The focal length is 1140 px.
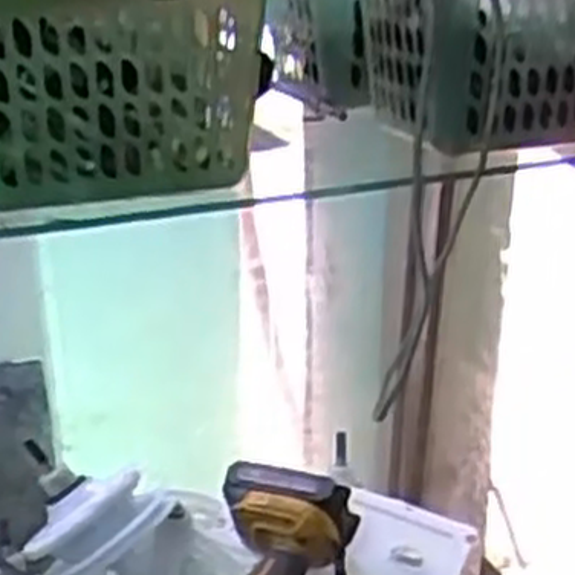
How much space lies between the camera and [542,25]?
0.762 m

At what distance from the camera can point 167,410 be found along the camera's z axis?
119.3cm

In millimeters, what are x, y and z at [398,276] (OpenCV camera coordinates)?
(121, -12, 1247)

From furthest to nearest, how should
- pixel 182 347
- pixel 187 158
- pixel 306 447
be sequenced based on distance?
pixel 306 447
pixel 182 347
pixel 187 158

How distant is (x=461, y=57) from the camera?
0.751 meters

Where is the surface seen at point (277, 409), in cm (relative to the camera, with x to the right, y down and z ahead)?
(-1.1, 13.6, 126.4)

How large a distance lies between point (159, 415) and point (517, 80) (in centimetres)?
57.6

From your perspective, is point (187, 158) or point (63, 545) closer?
point (187, 158)

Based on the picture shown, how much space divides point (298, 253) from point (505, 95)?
0.420 metres

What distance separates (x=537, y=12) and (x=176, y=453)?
2.128 feet

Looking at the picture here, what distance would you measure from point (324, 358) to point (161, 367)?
19.7cm

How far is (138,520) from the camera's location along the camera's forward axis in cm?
102.0

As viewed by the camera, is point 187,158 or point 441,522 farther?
point 441,522

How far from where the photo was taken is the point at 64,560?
1.021 metres

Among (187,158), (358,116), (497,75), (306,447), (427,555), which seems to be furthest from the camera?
(306,447)

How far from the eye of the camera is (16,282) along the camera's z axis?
1211 millimetres

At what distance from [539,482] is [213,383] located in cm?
63.9

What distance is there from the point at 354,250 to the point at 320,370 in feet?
0.497

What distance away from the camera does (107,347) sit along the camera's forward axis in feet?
3.654

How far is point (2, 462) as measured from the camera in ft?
3.676

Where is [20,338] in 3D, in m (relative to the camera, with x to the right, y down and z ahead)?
(-0.303, 0.059, 1.298)

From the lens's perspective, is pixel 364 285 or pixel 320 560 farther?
pixel 364 285

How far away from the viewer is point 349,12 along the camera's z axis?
897 mm
